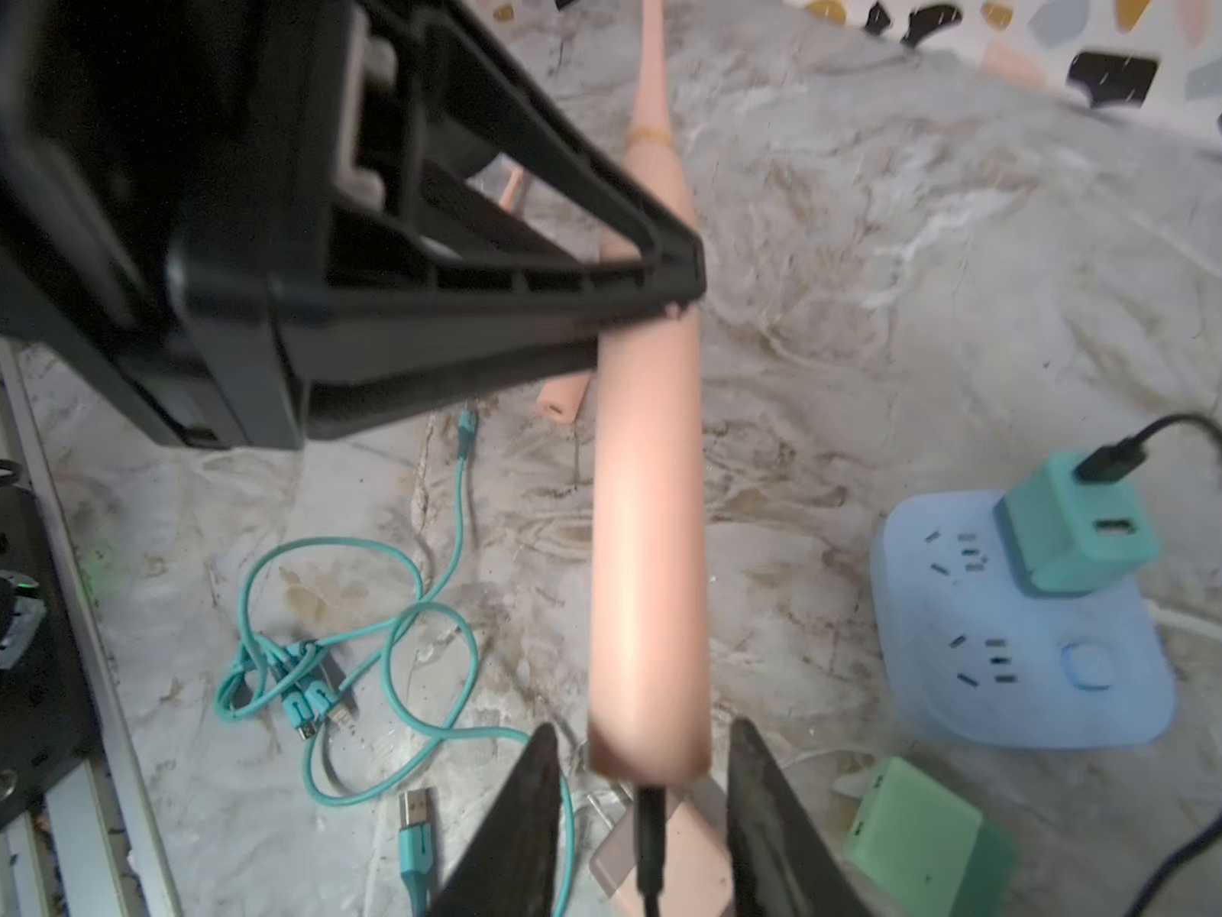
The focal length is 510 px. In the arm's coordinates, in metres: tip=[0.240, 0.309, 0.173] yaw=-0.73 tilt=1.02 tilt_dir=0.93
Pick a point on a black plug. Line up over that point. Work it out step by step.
Black plug: pixel (648, 822)
Going straight down, the gripper lands at: (652, 750)
Error right in the image ~ -0.001 m
Error up in the image ~ -0.011 m
Image right, in the arm's axes = (cos(yaw), sin(yaw)) = (cos(-0.73), sin(-0.73)) = (0.745, -0.667)
Image up, in the arm's axes = (-sin(yaw), cos(yaw)) = (0.667, 0.745)
Move = error right * image right + error up * image up = -0.001 * (0.745, -0.667) + (-0.011) * (0.667, 0.745) = (-0.008, -0.008) m
Target = tip + move = (0.240, 0.309) + (-0.008, -0.008) = (0.232, 0.301) m
Length of the move = sqrt((-0.008)**2 + (-0.008)**2) = 0.011 m
Lined up already (within 0.02 m)? 0.011 < 0.02, so yes
